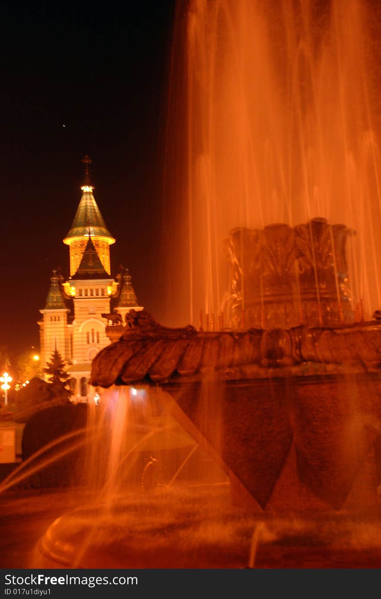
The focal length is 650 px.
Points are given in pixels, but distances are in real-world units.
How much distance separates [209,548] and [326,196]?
27.5 feet

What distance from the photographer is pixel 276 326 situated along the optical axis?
265 inches

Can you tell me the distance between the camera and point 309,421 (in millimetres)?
5508

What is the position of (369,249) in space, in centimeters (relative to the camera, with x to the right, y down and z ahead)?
(416, -116, 1507)

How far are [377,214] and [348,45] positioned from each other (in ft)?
12.4

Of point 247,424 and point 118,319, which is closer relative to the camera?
point 247,424

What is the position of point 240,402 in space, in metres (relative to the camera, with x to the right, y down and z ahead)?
(0.43, 0.89, 5.62)

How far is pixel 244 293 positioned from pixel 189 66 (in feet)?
22.1

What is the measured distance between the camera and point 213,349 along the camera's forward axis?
17.7 ft

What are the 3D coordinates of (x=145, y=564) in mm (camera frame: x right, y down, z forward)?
(-312, 1848, 4523)

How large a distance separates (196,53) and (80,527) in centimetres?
942

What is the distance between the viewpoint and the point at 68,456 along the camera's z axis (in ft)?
31.7

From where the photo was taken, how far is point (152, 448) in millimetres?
12203

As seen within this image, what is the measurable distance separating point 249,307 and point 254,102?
20.0 feet

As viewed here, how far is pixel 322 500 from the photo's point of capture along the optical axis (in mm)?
5609

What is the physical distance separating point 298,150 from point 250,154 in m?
0.98

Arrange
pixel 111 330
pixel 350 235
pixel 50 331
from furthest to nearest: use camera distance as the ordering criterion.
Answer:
pixel 50 331, pixel 350 235, pixel 111 330

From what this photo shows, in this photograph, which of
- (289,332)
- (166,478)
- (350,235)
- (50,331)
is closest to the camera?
(289,332)

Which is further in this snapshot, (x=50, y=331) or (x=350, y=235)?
(x=50, y=331)

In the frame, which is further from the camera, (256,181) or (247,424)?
(256,181)

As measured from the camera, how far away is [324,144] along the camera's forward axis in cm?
1242

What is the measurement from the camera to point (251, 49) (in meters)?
12.1

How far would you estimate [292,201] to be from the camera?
10.9m
